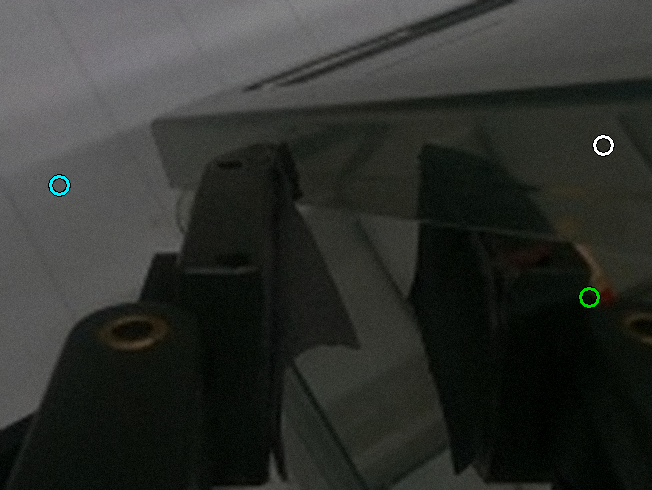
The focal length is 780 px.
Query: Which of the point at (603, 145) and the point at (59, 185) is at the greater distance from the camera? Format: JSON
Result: {"result": "point at (59, 185)"}
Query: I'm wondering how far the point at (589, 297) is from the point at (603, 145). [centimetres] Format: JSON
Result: {"result_cm": 2}
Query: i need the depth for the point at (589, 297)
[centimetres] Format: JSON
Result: {"result_cm": 9}
